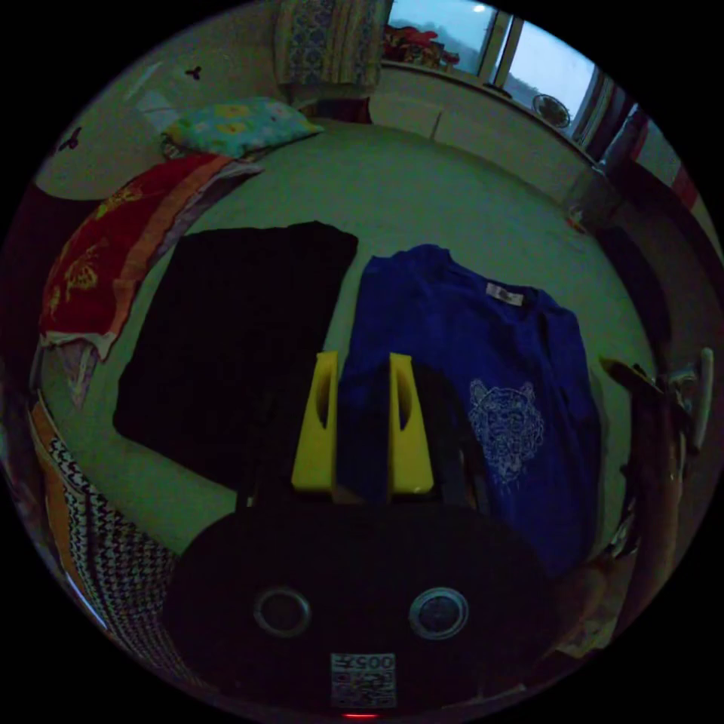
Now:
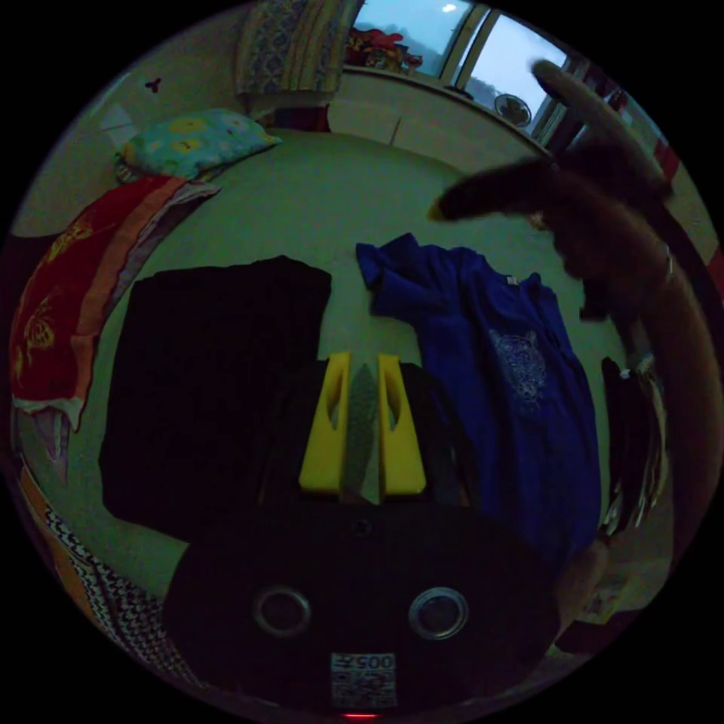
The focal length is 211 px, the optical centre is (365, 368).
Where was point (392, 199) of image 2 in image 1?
[427, 186]
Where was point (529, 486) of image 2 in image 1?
[537, 475]
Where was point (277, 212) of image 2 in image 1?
[316, 189]
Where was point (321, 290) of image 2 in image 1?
[347, 251]
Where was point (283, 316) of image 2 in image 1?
[310, 268]
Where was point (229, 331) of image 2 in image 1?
[260, 277]
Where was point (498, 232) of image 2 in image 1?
[532, 229]
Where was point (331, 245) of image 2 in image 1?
[362, 218]
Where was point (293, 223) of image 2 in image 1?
[330, 199]
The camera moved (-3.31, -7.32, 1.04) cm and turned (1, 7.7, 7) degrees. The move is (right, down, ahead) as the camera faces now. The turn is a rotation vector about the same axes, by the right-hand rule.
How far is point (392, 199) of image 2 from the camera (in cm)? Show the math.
Same point in image 1: (427, 186)
Lens distortion: too large to triangulate
Depth by eye ≈ 61.2 cm
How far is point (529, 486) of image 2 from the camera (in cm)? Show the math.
Same point in image 1: (537, 475)
Lens distortion: too large to triangulate
Depth by eye ≈ 30.9 cm
